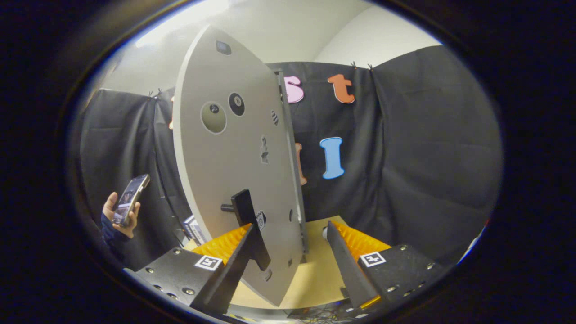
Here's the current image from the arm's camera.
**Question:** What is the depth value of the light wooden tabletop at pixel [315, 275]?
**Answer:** 488 mm

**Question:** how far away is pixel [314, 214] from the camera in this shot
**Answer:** 1216 mm

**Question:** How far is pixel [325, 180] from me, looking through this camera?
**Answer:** 1157 mm

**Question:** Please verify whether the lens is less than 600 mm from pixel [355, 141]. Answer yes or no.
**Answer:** no

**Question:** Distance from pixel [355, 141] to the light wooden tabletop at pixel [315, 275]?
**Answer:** 1098 mm

